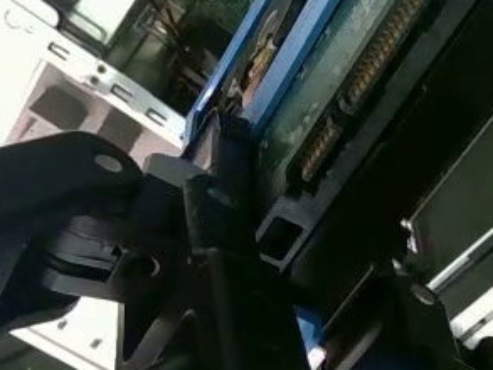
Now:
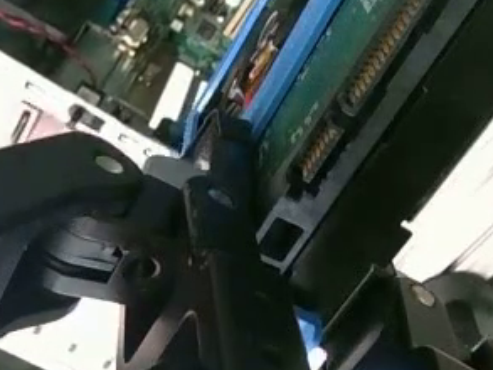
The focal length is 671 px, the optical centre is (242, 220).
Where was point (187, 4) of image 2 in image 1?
hidden
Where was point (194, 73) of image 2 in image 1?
hidden
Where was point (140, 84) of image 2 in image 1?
hidden
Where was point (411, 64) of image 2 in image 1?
moved
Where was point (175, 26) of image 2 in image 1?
hidden
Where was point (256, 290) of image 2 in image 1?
on the gripper
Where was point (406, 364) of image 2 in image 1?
on the gripper
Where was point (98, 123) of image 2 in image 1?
hidden
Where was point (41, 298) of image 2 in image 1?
on the gripper
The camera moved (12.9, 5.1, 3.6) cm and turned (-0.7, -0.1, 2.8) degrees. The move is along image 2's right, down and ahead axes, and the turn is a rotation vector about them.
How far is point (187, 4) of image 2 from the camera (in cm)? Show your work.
In image 1: hidden, so can't triangulate
Depth ≈ 46.0 cm
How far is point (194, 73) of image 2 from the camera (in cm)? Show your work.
In image 1: hidden, so can't triangulate
Depth ≈ 48.5 cm
